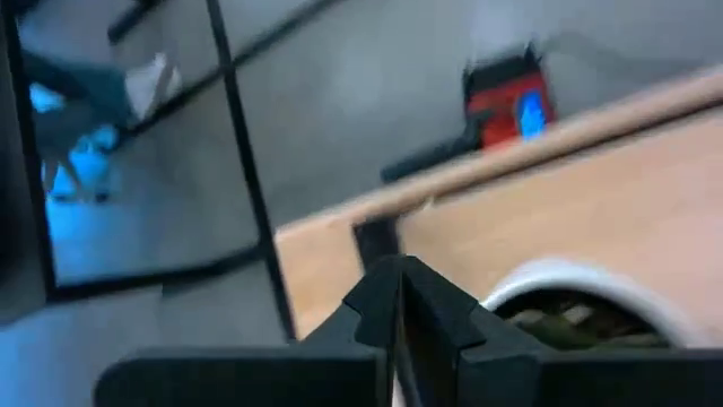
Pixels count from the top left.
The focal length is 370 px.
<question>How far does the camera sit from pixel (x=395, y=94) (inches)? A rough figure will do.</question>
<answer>Somewhere near 47 inches.</answer>
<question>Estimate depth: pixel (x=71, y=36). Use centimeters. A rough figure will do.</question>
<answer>I'd say 204 centimeters.</answer>
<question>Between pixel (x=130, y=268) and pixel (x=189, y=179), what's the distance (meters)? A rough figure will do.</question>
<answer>Straight line: 0.59 meters.</answer>
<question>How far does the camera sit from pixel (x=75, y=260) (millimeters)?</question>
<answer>Its depth is about 1991 millimeters.</answer>
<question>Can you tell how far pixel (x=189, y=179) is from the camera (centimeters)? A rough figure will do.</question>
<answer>Depth: 161 centimeters.</answer>
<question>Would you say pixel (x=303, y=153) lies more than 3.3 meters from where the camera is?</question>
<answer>No.</answer>
